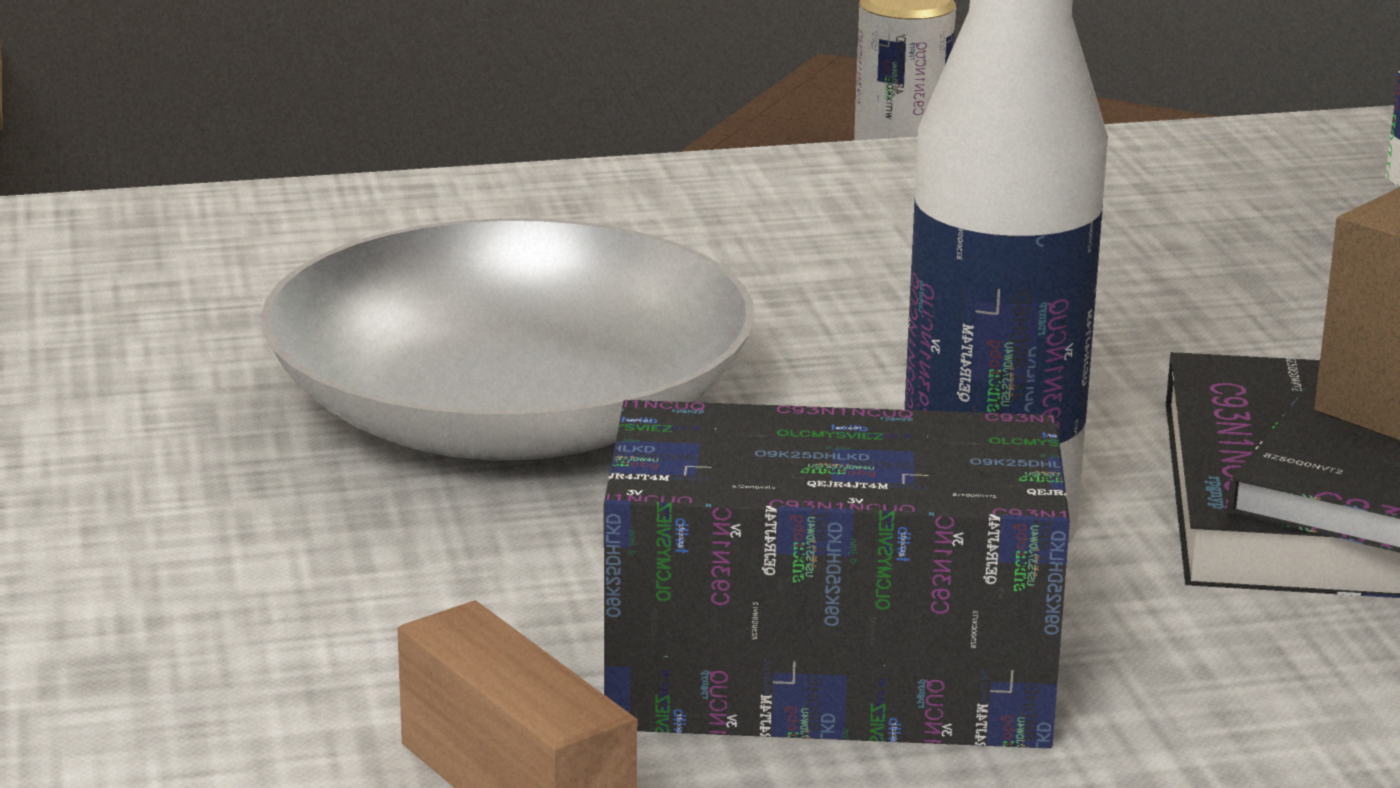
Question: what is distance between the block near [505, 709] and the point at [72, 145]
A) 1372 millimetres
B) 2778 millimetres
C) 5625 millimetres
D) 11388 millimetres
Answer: B) 2778 millimetres

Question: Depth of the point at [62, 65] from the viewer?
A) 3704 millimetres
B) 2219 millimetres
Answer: A) 3704 millimetres

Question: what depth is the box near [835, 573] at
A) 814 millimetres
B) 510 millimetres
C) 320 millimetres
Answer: A) 814 millimetres

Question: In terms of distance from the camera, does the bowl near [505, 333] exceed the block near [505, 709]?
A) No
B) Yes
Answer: B) Yes

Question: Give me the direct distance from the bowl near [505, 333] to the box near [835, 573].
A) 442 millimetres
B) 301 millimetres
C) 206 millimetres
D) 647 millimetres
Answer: B) 301 millimetres

